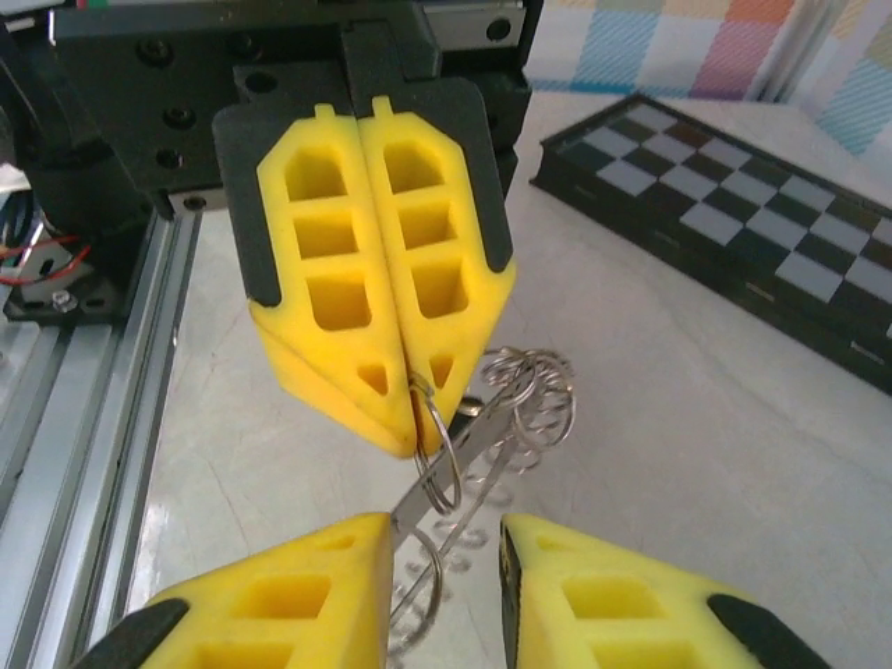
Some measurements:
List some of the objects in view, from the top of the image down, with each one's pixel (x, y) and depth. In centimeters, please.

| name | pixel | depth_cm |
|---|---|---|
| colorful checkered cloth | [662, 48] | 70.0 |
| colorful checkered cloth | [848, 87] | 65.7 |
| black checkered chessboard box | [803, 252] | 42.0 |

